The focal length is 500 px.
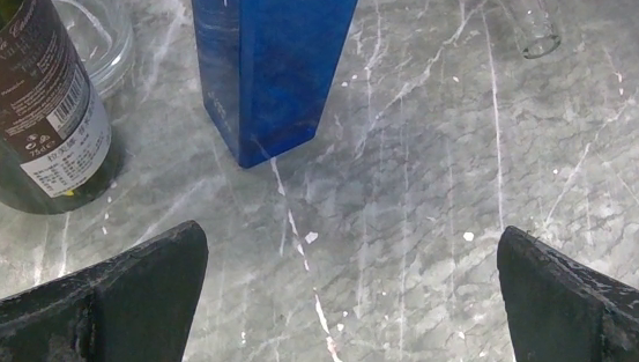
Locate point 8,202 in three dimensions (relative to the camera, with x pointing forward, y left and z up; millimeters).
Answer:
(289, 168, -12)

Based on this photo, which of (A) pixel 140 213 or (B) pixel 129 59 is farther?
(B) pixel 129 59

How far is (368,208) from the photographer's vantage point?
0.345 metres

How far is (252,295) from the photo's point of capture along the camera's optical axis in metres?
0.314

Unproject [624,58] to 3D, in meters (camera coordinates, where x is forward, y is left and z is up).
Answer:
(0.435, -0.284, 0.114)

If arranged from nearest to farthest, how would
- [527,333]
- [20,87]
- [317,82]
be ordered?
[527,333] → [20,87] → [317,82]

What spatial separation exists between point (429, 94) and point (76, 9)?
0.257 meters

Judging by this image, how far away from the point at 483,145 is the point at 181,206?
0.224 meters

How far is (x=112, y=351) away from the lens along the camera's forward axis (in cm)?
9.9

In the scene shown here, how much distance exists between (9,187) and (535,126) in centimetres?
35.7

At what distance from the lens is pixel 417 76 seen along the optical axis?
391mm

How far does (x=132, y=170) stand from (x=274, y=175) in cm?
9.0

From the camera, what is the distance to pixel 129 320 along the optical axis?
0.345 ft

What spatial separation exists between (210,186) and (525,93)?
26.3 centimetres

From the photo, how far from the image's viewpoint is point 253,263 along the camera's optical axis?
0.320 m

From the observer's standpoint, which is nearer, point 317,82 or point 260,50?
point 260,50

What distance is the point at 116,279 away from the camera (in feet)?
0.333

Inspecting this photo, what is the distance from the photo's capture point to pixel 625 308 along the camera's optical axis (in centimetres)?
8.2

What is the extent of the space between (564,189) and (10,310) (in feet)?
1.235

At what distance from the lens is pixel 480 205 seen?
1.175ft

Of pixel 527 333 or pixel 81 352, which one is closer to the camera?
pixel 81 352

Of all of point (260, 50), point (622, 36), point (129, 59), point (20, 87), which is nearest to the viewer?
point (20, 87)

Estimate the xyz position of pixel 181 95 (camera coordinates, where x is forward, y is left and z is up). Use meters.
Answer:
(0.356, 0.094, 0.059)
